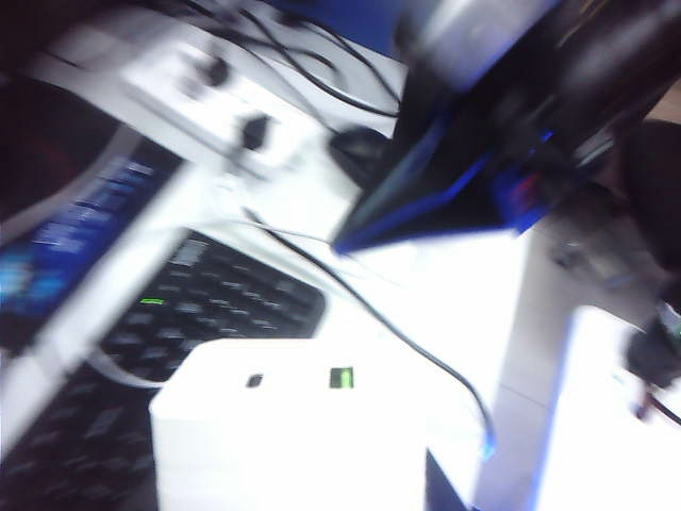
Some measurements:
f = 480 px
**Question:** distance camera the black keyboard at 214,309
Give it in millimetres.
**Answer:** 404 millimetres.

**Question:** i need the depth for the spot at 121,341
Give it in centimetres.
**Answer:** 37.4 centimetres.

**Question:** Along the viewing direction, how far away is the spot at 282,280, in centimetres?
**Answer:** 43.2 centimetres.

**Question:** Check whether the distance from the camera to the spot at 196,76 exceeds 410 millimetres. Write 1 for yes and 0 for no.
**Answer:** 1

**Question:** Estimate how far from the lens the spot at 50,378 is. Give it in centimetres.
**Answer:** 36.6 centimetres.

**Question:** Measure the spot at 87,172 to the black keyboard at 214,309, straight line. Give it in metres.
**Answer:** 0.192 metres.

